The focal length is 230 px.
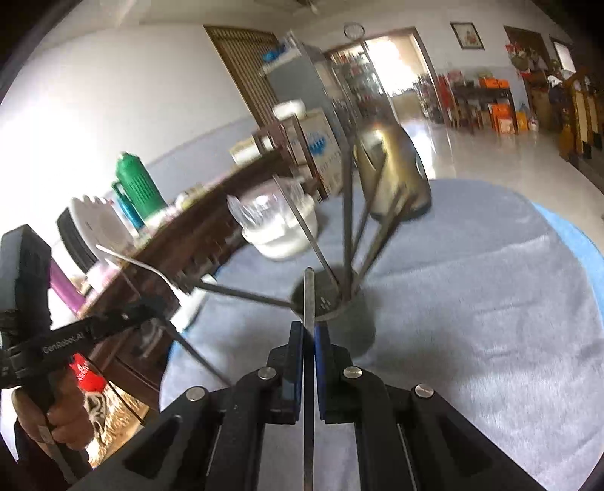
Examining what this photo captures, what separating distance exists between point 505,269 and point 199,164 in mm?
1982

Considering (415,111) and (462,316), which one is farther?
(415,111)

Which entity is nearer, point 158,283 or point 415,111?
point 158,283

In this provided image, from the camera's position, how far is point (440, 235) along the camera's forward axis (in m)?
0.382

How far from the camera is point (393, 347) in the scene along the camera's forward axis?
26.8 cm

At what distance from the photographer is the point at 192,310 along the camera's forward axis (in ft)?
1.565

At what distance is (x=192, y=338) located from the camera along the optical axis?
447mm

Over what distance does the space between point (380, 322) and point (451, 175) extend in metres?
2.073

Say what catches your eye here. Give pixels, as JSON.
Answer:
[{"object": "slim upright handle", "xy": [308, 298]}]

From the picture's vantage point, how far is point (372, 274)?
38.5 cm

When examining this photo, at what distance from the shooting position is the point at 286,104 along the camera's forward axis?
6.171ft

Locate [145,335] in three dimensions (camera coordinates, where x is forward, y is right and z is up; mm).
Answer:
(451, -394, -170)

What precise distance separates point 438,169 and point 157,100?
263.2cm

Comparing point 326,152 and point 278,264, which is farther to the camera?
point 326,152

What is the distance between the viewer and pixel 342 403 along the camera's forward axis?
69 millimetres

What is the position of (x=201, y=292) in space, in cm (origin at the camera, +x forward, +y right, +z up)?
(52.3, -25.6, -6.5)

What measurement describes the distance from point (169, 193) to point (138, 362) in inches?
54.11

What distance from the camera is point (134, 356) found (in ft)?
1.370
